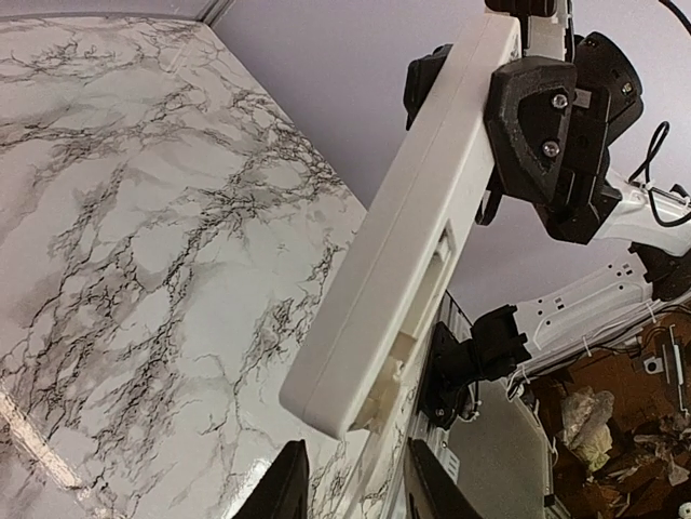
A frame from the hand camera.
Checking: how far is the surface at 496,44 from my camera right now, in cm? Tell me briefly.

The surface at 496,44 is at a depth of 9.8 centimetres.

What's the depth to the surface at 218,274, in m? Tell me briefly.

The depth of the surface at 218,274 is 0.333 metres.

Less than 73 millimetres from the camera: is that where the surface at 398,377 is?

No

